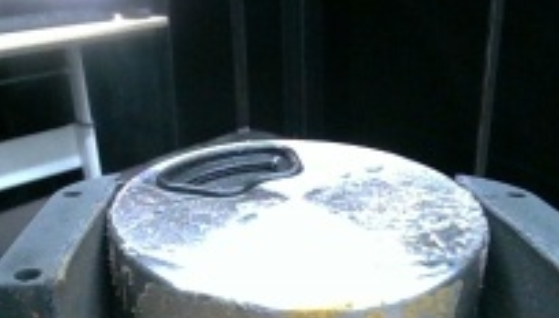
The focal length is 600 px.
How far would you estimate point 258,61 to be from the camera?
156.7 cm

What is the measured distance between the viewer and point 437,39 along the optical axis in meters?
1.274

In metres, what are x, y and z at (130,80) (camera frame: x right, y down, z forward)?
(-0.468, -0.242, 1.834)

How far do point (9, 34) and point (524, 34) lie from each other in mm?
1117

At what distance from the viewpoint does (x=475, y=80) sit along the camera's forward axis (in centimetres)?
123.3

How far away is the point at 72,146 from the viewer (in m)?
1.466

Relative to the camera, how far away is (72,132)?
1.464 m

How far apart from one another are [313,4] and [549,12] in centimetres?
53.2

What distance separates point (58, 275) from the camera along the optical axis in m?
0.069

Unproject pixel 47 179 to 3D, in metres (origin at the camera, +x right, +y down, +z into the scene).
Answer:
(-0.616, 0.055, 1.531)

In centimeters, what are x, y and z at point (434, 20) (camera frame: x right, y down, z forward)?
(31.4, -28.3, 126.9)

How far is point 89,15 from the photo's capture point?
1.562m

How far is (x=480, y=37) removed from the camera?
3.958ft

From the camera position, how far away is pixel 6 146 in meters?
1.369
